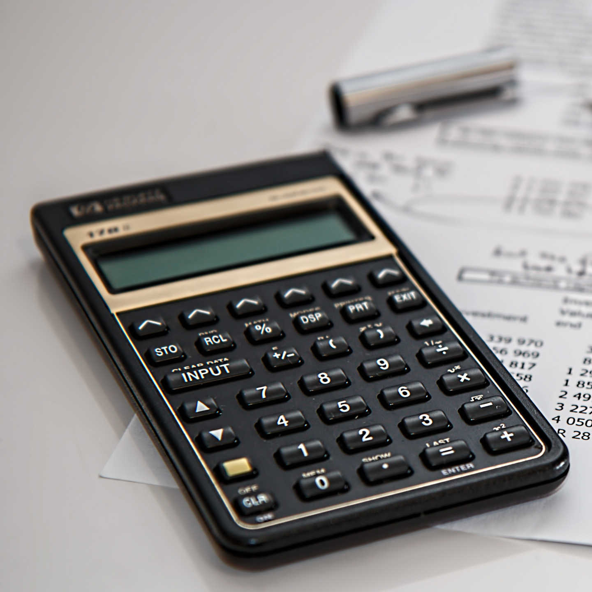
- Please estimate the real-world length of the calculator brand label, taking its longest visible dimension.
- 0.027 m
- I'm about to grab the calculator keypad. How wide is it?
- 0.057 m
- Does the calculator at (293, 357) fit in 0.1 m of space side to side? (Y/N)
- Y
